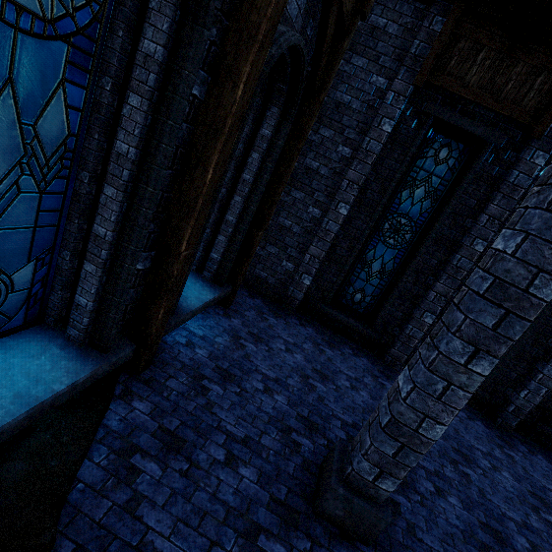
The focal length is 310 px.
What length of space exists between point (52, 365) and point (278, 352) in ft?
12.9

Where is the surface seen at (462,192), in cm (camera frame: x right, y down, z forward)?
(408, -182, 683)

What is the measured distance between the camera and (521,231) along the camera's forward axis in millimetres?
2550

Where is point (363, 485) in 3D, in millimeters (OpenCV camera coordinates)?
(950, 2272, 3337)

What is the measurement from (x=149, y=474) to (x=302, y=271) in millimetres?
5614

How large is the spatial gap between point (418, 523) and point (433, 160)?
6.85 metres

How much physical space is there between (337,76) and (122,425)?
7544 millimetres

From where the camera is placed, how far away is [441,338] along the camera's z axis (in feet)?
9.58

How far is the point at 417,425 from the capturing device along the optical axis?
3017 mm

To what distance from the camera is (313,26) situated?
4915 mm

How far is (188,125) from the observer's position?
10.6 feet

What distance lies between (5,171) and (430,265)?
7.57 meters

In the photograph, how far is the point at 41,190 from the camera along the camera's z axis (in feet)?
8.75

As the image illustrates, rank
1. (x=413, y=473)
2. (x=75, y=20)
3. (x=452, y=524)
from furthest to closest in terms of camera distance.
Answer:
1. (x=413, y=473)
2. (x=452, y=524)
3. (x=75, y=20)

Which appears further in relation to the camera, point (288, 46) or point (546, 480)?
point (546, 480)

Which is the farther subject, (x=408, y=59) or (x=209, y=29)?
(x=408, y=59)

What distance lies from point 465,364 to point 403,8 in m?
7.14

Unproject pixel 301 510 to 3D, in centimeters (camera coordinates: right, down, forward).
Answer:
(29, 264, 348)

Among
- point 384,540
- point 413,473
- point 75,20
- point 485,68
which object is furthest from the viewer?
point 485,68

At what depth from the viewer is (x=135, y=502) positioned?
288 cm

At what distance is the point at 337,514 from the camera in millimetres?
3389

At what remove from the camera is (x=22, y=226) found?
266 cm
